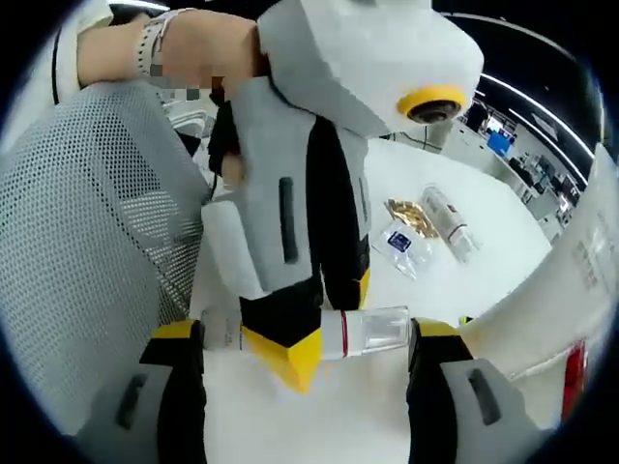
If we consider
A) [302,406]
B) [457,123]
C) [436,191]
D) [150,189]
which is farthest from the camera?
[457,123]

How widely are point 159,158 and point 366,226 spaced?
7.68 inches

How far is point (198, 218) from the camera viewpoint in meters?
0.195

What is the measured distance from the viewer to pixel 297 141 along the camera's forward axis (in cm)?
6.3

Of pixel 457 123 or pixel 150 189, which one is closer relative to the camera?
pixel 150 189

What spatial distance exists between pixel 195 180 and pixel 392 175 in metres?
0.290

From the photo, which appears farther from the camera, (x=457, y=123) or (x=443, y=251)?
(x=457, y=123)

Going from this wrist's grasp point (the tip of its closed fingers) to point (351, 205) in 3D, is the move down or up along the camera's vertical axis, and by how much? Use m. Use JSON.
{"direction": "up", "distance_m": 0.069}

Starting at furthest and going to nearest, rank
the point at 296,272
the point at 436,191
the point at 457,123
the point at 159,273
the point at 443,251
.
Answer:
the point at 457,123
the point at 436,191
the point at 443,251
the point at 159,273
the point at 296,272

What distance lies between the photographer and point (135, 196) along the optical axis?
0.145 m

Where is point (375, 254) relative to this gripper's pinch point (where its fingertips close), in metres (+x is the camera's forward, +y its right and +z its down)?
(0.063, 0.056, -0.033)

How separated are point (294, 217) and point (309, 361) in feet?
0.191

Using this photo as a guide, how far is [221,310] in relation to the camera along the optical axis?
0.099 meters

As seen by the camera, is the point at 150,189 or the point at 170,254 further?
the point at 170,254

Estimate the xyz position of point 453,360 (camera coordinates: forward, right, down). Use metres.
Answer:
(0.049, 0.054, 0.047)

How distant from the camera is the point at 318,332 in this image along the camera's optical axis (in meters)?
0.075

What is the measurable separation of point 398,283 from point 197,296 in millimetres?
172

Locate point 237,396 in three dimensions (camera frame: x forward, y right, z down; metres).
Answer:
(0.093, -0.044, 0.104)

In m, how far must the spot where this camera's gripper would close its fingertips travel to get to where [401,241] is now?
0.129

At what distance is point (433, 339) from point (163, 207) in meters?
0.235

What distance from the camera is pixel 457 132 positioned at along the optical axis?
1863mm

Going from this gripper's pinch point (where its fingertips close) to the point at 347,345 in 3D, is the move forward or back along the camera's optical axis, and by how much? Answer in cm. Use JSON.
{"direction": "back", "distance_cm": 3.5}

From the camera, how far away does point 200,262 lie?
15.5 centimetres

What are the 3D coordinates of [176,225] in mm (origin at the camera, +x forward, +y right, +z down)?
(180, -134, -7)

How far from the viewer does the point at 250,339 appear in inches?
2.82

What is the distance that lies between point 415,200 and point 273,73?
0.285 meters

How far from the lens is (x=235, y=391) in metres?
0.095
